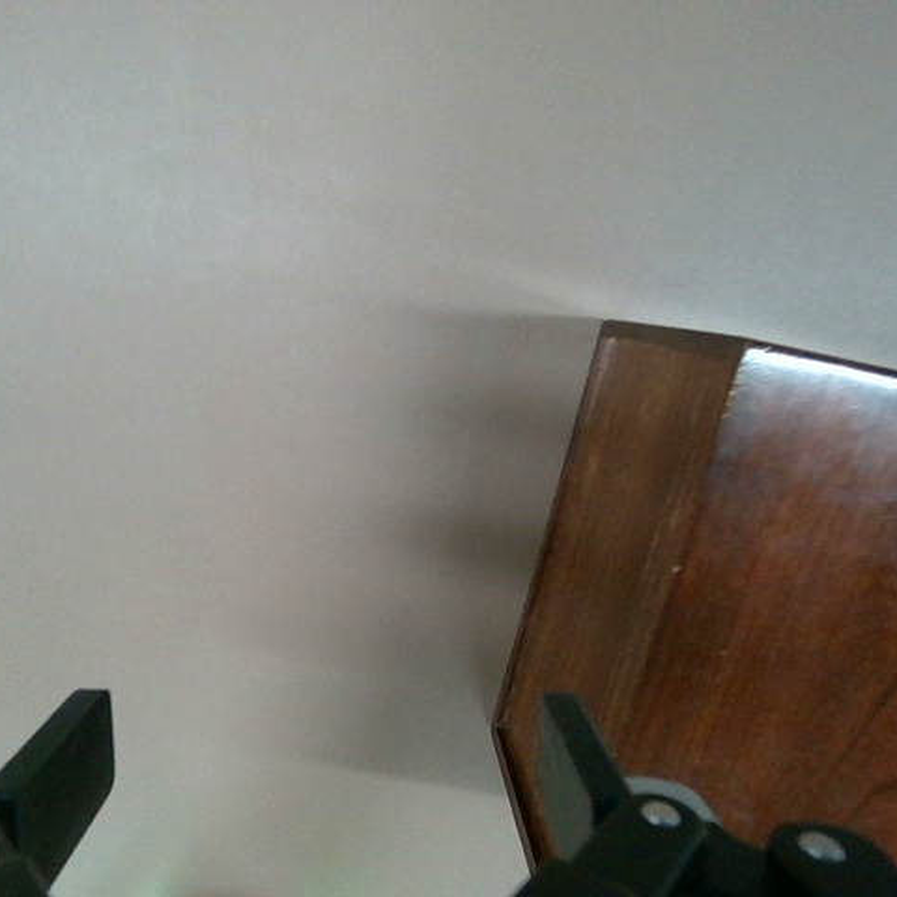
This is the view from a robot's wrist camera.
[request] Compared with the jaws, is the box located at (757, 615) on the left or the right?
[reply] right
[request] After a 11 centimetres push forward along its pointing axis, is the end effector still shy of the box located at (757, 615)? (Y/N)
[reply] Y
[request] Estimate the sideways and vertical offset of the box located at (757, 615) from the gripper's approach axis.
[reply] right by 20.3 centimetres, down by 3.4 centimetres
